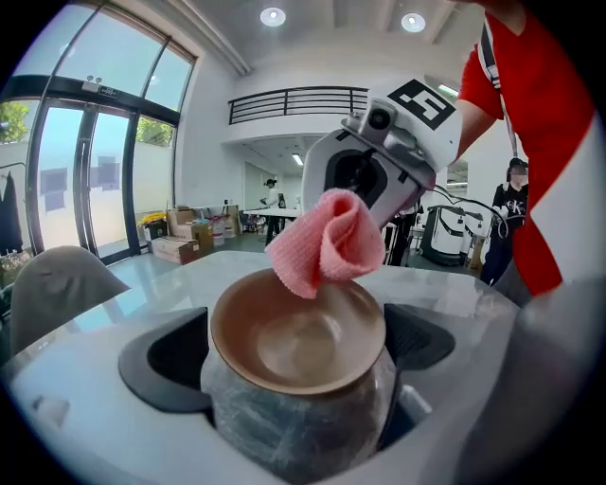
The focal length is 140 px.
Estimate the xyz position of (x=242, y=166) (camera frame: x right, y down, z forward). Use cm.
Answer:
(-192.5, -249.8, 435.8)

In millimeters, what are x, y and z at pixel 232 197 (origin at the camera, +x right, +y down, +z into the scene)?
(-2073, -1303, 4084)

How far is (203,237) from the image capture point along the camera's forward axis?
7.371 feet

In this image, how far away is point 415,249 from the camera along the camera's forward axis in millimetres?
2941

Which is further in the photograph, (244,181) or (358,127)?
(244,181)

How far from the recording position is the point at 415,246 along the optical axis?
3099mm

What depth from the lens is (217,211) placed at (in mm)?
3088

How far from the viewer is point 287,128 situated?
2.822 meters

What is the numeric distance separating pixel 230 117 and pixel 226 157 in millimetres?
1195

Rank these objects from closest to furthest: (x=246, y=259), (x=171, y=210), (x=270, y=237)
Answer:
(x=246, y=259)
(x=270, y=237)
(x=171, y=210)

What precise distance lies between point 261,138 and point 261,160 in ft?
8.258

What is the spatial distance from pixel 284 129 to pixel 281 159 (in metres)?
2.756

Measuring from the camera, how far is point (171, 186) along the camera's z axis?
2.262m

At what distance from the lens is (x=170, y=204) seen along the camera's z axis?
2.327 meters

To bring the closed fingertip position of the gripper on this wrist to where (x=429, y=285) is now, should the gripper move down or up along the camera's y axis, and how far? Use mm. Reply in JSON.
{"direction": "down", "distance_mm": 35}

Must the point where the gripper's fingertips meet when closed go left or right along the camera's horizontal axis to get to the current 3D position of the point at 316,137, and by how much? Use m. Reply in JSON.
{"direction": "right", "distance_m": 0.453}

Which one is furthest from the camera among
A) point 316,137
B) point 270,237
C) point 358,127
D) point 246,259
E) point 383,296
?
point 316,137

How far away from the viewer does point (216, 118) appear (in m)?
2.664

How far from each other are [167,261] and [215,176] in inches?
97.92

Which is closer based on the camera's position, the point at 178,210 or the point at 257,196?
the point at 178,210

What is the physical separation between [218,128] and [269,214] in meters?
3.672

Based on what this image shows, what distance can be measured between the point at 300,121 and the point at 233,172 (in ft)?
8.118

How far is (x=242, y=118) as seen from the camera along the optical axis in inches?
119.80

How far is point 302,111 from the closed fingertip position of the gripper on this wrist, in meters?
4.142

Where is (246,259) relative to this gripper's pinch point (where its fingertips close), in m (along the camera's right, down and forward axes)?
(-0.126, -0.010, 0.195)

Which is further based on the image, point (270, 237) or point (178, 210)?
point (178, 210)

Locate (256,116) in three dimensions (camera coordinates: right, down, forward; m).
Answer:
(-1.141, -3.233, 2.985)
